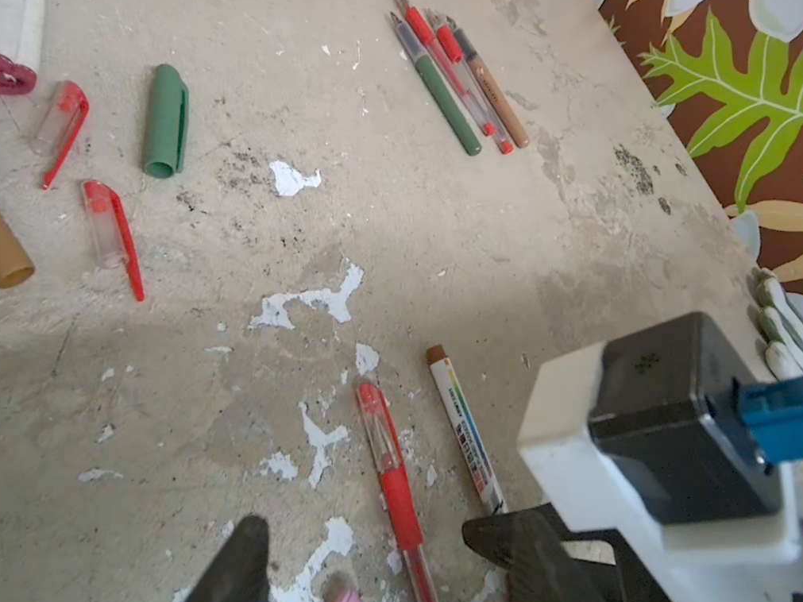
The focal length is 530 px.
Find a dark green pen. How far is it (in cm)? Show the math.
Position in the image: (418, 54)
Endpoints: (392, 12), (478, 153)
Size in the image = √((478 - 392)² + (153 - 12)²) = 165 px
Physical size ≈ 12.6 cm
Distance = focal length × physical size / size in the image = 530 × 12.6 / 165 = 40.5 cm
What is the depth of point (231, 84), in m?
0.292
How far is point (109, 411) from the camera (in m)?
0.190
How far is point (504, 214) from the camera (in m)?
0.375
